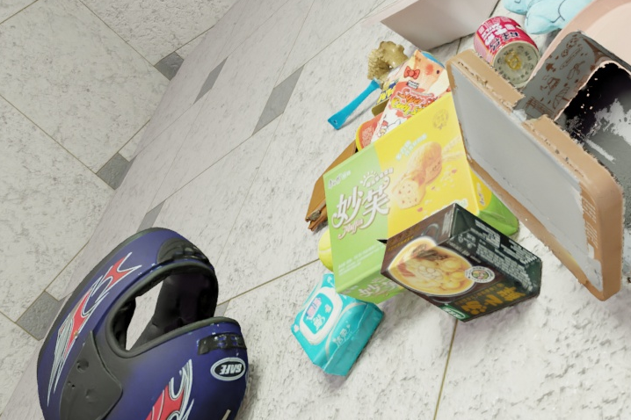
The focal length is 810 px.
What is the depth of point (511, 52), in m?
0.958
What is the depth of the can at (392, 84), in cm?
119.0
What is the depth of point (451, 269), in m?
0.745
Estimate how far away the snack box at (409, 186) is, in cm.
89.0
